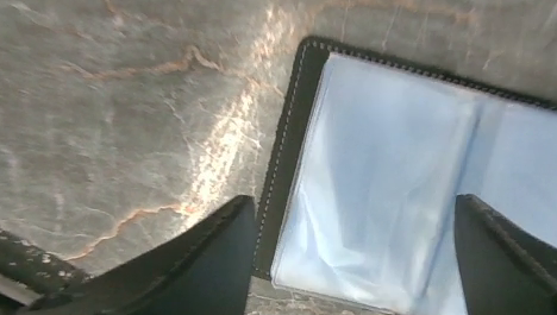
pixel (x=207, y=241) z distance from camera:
10.8 centimetres
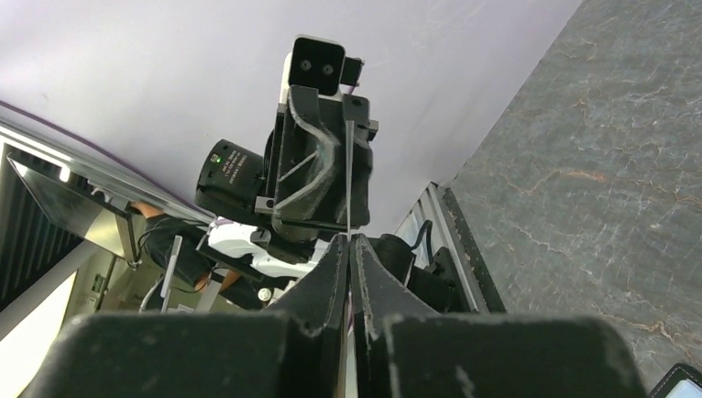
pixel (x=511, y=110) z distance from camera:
61.6 centimetres
